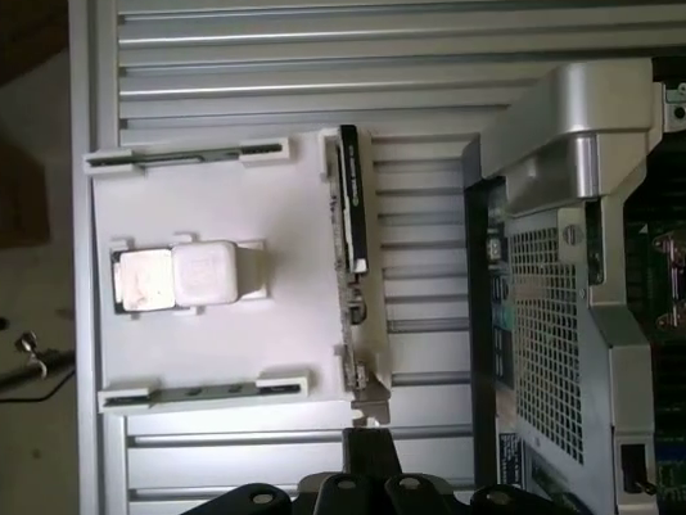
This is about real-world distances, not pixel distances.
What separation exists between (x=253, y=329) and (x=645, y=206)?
29.2cm

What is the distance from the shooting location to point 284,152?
1.148 ft

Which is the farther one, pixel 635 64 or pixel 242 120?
pixel 242 120

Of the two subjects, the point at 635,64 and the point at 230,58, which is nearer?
the point at 635,64

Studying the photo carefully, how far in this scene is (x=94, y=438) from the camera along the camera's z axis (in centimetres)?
37.3

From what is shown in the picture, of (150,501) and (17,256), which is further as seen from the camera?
(17,256)

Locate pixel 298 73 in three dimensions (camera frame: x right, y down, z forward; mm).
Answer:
(-34, -139, 380)

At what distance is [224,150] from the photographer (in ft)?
1.149

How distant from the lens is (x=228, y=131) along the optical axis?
1.245 ft

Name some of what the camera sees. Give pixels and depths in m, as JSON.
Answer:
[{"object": "white holder", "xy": [213, 195], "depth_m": 0.369}, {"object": "ram", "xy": [352, 195], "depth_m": 0.298}, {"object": "slatted worktop", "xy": [305, 16], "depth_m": 0.381}]

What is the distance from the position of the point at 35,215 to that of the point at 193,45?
101.9 centimetres

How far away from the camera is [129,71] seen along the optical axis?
14.95 inches

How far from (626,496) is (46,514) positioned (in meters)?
1.430

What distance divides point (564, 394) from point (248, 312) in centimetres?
21.4

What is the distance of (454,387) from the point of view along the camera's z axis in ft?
1.235

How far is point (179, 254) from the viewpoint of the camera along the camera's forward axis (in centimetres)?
22.5

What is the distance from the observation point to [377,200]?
379 millimetres

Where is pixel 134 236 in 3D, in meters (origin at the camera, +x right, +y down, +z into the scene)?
(-0.154, -0.015, 0.368)
